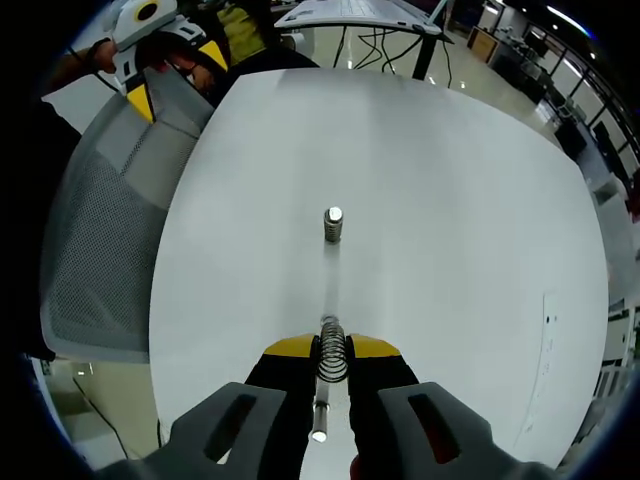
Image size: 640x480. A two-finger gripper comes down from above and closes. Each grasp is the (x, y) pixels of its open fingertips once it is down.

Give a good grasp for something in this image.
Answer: [[312, 227], [352, 229]]

